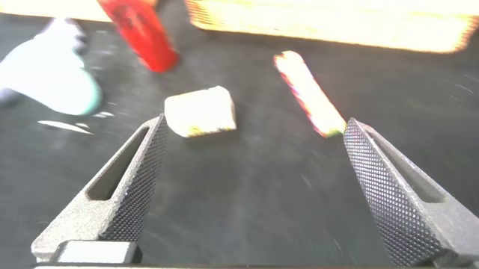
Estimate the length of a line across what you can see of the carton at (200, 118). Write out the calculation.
Physical size ~ 5.9 cm
Opposite edges: (196, 91), (203, 134)
Size in pixels = sqrt((203 - 196)**2 + (134 - 91)**2) = 44 px
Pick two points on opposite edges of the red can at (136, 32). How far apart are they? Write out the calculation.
Physical size ~ 5.7 cm
Opposite edges: (125, 41), (157, 17)
Size in pixels = sqrt((157 - 125)**2 + (41 - 17)**2) = 40 px
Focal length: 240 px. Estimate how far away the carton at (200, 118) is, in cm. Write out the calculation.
Distance from the camera = focal length * physical size / size in pixels = 240 * 5.9 / 44 = 32.2 cm
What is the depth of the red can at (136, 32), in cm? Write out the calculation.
Distance from the camera = focal length * physical size / size in pixels = 240 * 5.7 / 40 = 34.2 cm
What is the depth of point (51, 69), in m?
0.319
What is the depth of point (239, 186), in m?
0.306
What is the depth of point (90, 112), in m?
0.401
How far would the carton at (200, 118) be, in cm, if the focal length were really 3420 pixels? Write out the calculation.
Distance from the camera = focal length * physical size / size in pixels = 3420 * 5.9 / 44 = 458.6 cm
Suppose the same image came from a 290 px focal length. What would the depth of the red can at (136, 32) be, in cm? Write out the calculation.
Distance from the camera = focal length * physical size / size in pixels = 290 * 5.7 / 40 = 41.3 cm
